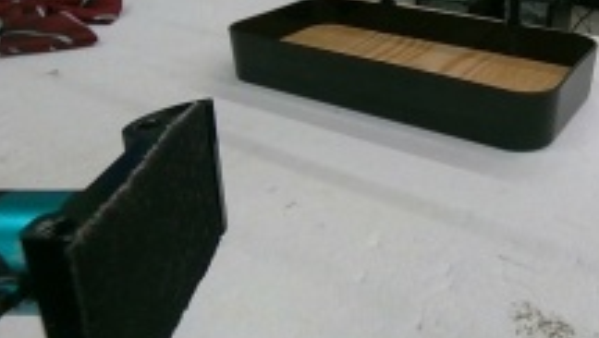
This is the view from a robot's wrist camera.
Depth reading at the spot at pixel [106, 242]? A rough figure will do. I'd say 7 cm.
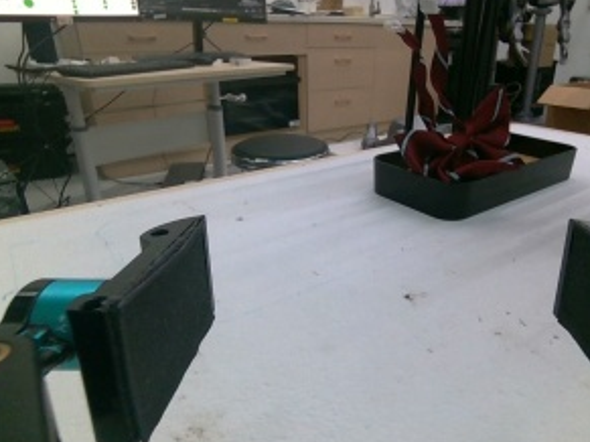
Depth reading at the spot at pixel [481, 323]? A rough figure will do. I'd say 21 cm.
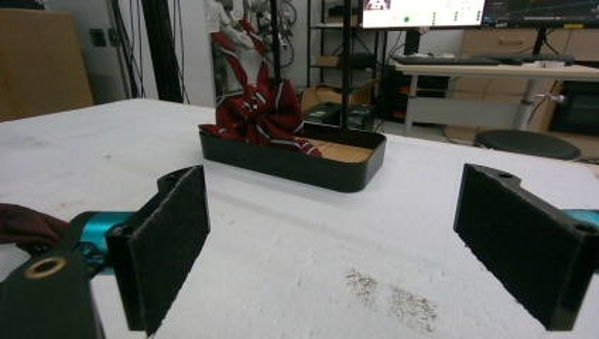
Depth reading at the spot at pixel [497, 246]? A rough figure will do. I'd say 8 cm.
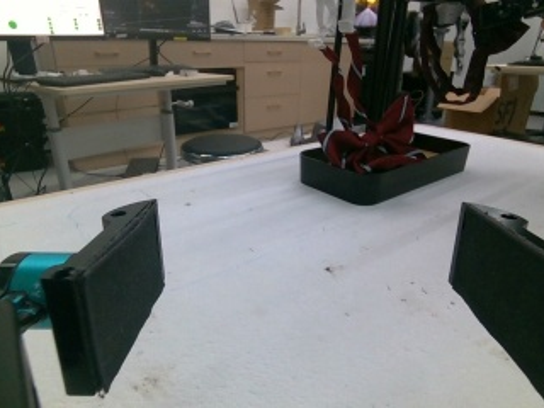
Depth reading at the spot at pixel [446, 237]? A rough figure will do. I'd say 28 cm.
